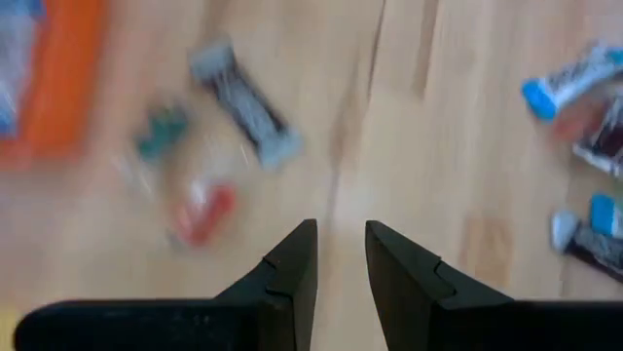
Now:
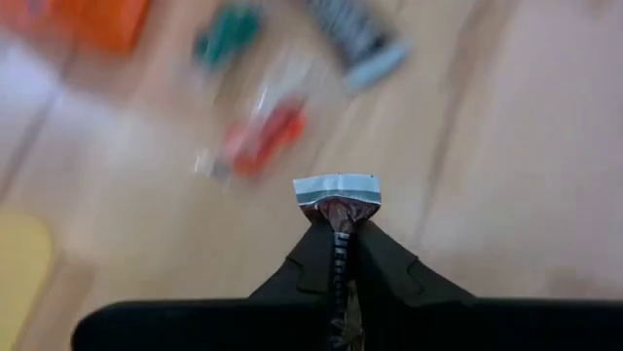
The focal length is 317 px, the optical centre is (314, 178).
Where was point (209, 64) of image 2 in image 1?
[149, 163]
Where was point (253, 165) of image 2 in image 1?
[200, 235]
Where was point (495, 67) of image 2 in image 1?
[359, 141]
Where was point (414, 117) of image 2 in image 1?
[310, 183]
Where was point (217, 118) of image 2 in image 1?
[164, 202]
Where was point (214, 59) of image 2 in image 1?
[154, 156]
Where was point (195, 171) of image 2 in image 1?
[153, 246]
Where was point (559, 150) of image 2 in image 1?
[401, 193]
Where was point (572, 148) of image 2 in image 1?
[409, 191]
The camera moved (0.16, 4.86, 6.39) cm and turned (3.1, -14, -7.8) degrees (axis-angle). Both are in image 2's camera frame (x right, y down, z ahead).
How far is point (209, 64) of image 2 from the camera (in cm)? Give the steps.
Same point in image 1: (149, 163)
Lens distortion: small
With the camera's turn undone = (149, 163) rotated by (-3.1, 14, 7.8) degrees = (240, 165)
Parallax in y = 165 − 64 = 101 px
Pixels from centre = 165 − 178 = -13 px
Depth = (focal length × move down − pixels from centre × move ahead) / parallax = (317 × 4.86 − (-13) × 6.39) / 101 = (1540.62 − (-83.07)) / 101 = 1623.69 / 101 = 16.1 cm
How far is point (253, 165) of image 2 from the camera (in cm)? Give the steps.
Same point in image 1: (200, 235)
Lens distortion: small
With the camera's turn undone = (200, 235) rotated by (-3.1, 14, 7.8) degrees = (274, 239)
Parallax in y = 239 − 165 = 74 px
Pixels from centre = 239 − 178 = 61 px
Depth = (focal length × move down − pixels from centre × move ahead) / parallax = (317 × 4.86 − 61 × 6.39) / 74 = (1540.62 − 389.79) / 74 = 1150.83 / 74 = 15.6 cm
